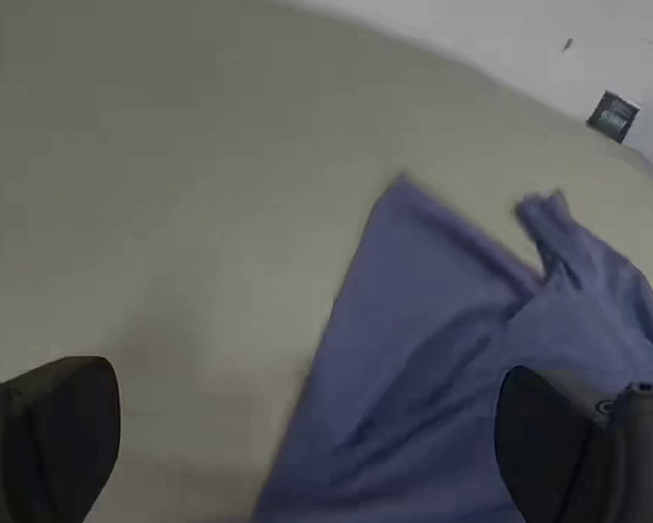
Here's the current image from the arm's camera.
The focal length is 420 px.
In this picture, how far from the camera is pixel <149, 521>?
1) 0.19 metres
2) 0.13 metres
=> 1
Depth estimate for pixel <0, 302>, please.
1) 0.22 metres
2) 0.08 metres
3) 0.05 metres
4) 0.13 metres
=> 1
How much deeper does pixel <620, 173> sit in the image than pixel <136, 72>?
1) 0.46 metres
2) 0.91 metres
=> 1
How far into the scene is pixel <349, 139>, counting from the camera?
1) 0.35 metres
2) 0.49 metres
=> 2
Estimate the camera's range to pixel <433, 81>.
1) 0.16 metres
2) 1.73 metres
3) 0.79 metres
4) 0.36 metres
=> 3
